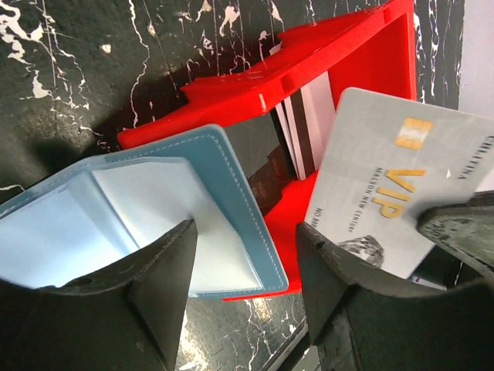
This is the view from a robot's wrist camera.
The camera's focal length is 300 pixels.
Check whether the open card holder at pixel x=155, y=209 sits less than 8.2 centimetres away from the jaw tips. Answer yes or no. -> yes
The grey card at pixel x=378, y=194 closer than 4 centimetres to the fingertips? Answer yes or no. -> no
hmm, the red tray at pixel x=340, y=54... left of my hand or right? -> right
Would a 2.5 centimetres advance of the TCP along its approach vector fall short of the red tray at pixel x=340, y=54? Answer yes or no. -> yes
